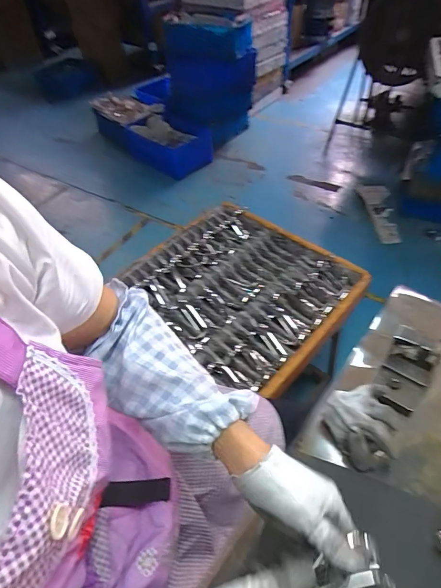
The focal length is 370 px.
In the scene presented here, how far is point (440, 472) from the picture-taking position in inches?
17.69

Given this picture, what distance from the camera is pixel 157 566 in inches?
15.97

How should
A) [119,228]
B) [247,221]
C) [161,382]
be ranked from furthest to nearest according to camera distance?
[119,228], [247,221], [161,382]

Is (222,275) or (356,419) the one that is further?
(222,275)

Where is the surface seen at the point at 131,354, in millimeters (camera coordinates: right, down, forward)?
(-96, 66, 413)

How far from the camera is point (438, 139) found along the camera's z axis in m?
1.875

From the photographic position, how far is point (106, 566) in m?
0.371

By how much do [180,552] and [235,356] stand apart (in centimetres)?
43.8

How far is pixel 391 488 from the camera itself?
1.448 ft

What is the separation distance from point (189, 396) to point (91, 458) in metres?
0.113

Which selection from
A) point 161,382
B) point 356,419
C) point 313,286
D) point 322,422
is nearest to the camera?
point 161,382

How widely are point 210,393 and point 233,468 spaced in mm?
75

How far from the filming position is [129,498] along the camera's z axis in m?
0.425

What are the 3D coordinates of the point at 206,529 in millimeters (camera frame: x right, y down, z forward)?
(-19, 339, 540)

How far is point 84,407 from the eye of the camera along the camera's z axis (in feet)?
1.011

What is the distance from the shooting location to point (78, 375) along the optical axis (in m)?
0.306

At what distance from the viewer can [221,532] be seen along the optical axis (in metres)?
0.576

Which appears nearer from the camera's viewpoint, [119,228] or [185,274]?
[185,274]

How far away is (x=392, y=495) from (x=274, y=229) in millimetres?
856

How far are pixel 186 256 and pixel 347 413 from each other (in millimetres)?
754

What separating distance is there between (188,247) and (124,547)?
84.9 centimetres

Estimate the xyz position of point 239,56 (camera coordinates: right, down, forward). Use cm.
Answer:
(12.9, -154.3, 243.0)

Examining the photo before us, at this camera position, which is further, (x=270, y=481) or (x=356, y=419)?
(x=356, y=419)
